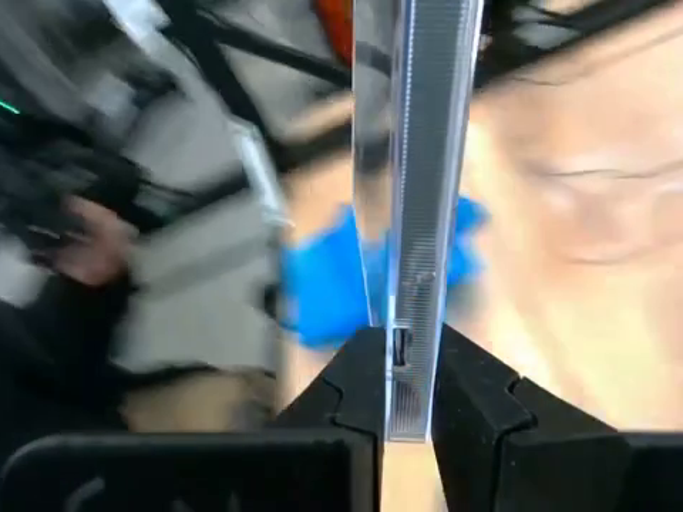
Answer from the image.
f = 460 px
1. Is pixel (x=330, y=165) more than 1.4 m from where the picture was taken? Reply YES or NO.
NO.
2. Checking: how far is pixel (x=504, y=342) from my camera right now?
It's roughly 0.365 m from the lens.
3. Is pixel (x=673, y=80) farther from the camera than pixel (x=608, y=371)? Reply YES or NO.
YES.
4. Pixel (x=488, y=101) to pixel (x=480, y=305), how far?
Close to 0.321 m.
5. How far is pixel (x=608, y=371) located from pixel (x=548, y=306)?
Around 0.069 m, point to point.
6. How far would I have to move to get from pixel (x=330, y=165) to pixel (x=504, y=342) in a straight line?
About 0.380 m apart.
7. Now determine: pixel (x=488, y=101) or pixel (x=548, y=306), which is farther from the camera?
Farther: pixel (x=488, y=101)
